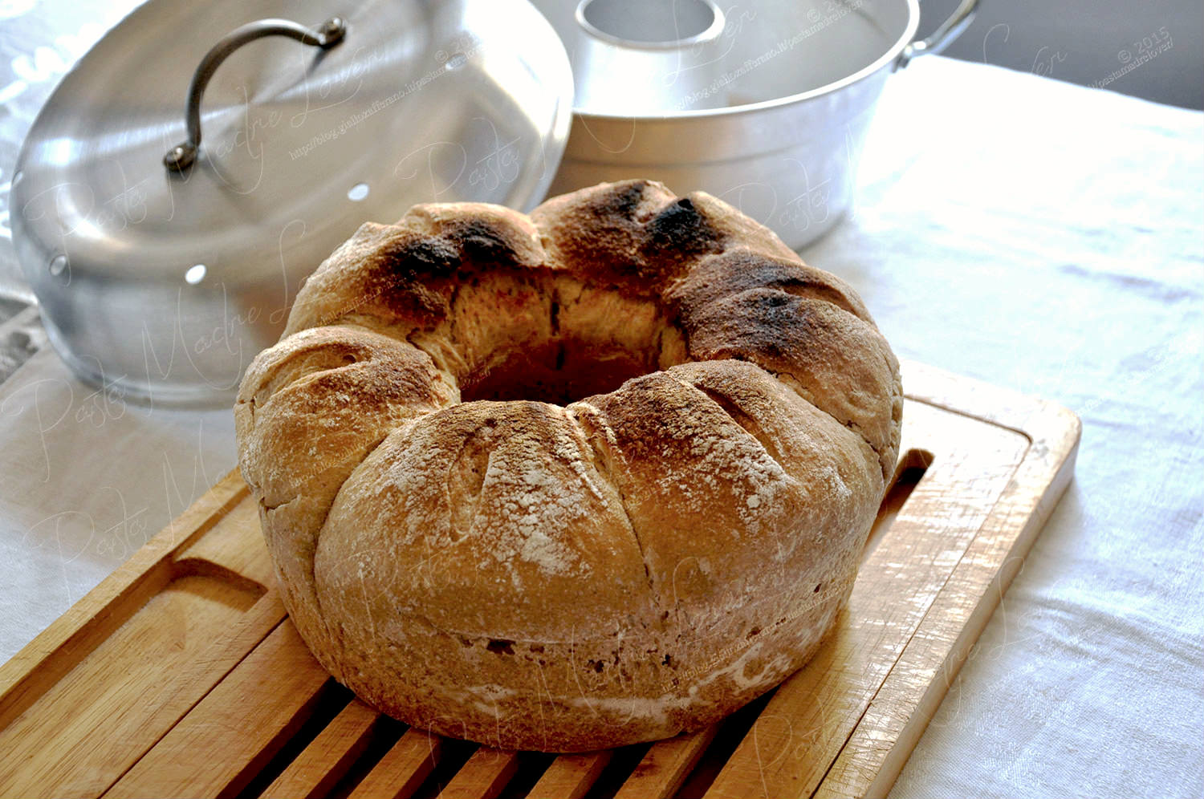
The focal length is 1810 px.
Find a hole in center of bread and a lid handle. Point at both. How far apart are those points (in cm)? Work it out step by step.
Hole in center of bread: at (554, 372), depth ≈ 77.3 cm
Lid handle: at (223, 50), depth ≈ 77.7 cm
Difference across the image ≈ 19.8 cm
Depth difference = 77.7 − 77.3 = 0.4 cm
Total distance = √(difference across the image² + depth difference²) = √(19.8² + 0.4²) = 19.8 cm
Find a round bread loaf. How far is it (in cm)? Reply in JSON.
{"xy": [567, 464], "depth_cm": 64.8}
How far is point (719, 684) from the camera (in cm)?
66.9
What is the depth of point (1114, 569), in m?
0.791
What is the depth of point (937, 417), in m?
0.816
